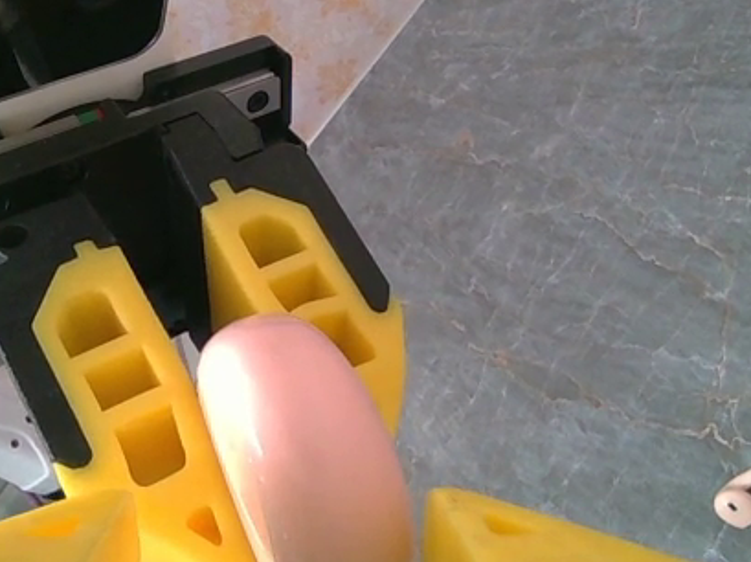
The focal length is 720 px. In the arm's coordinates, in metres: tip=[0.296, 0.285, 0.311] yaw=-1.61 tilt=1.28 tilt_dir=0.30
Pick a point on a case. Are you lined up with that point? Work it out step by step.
Case: pixel (307, 469)
Going straight down, the gripper lands at: (302, 528)
Error right in the picture ≈ 0.005 m
Error up in the picture ≈ 0.006 m
Picture right, in the arm's axes = (cos(yaw), sin(yaw)) = (cos(-1.61), sin(-1.61)) = (-0.039, -0.999)
Picture up, in the arm's axes = (-sin(yaw), cos(yaw)) = (0.999, -0.039)
Move = error right × picture right + error up × picture up = 0.005 × (-0.039, -0.999) + 0.006 × (0.999, -0.039) = (0.006, -0.005) m
Goal = tip + move = (0.296, 0.285) + (0.006, -0.005) = (0.302, 0.280) m
Length of the move = √(0.006² + (-0.005)²) = 0.008 m
Lined up (within 0.02 m)? 0.008 < 0.02, so yes
